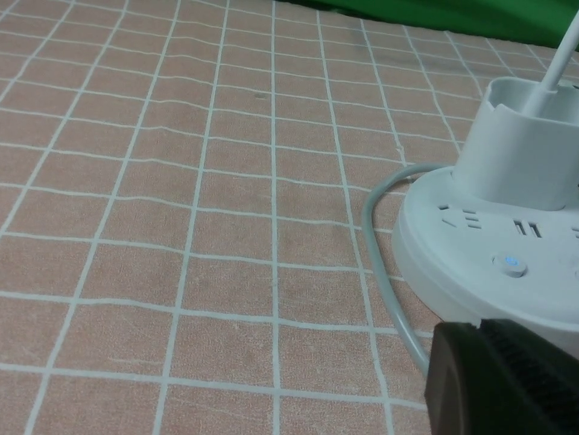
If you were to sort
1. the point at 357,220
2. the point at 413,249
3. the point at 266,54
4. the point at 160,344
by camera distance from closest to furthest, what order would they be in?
1. the point at 160,344
2. the point at 413,249
3. the point at 357,220
4. the point at 266,54

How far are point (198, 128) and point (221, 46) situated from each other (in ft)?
0.49

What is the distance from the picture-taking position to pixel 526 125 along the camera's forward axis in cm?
29.3

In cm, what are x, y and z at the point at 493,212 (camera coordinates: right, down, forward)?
(11.6, -0.3, 31.6)

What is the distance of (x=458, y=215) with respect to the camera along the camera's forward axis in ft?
1.01

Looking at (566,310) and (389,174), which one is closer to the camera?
(566,310)

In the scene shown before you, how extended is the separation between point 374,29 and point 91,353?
0.48 metres

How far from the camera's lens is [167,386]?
0.778ft

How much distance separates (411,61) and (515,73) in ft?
0.35

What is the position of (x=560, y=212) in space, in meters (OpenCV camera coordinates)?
(0.159, -0.003, 0.328)

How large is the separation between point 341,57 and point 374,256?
0.28m

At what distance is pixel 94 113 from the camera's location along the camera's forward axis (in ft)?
1.30

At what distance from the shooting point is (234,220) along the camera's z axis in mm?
327

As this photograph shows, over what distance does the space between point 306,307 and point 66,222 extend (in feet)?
0.47

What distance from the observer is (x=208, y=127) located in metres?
0.40

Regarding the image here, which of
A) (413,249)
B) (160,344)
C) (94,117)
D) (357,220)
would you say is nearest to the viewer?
(160,344)

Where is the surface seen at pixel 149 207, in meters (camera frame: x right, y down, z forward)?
(-0.084, -0.006, 0.325)

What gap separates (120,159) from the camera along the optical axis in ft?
1.17

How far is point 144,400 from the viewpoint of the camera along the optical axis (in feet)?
0.76

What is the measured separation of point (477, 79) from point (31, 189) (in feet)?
1.36

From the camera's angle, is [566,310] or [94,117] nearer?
[566,310]

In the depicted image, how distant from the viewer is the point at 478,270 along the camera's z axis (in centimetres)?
27.5

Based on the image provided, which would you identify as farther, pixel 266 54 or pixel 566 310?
pixel 266 54
